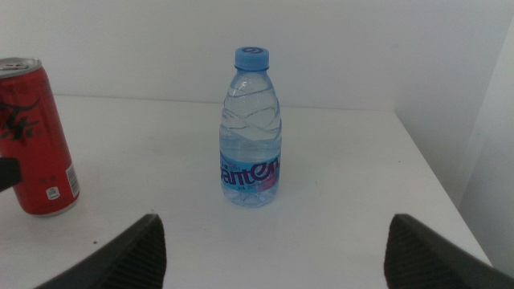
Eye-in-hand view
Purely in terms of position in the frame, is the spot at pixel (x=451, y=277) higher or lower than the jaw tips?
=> Lower.
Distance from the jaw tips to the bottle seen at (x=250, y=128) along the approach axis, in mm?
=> 227 mm.
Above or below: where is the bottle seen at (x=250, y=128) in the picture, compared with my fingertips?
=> Above.
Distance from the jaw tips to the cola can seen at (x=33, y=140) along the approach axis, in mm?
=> 207 mm.
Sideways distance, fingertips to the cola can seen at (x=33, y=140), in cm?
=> Left by 20.8 cm.
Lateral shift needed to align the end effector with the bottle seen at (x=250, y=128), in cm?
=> Left by 1.3 cm.
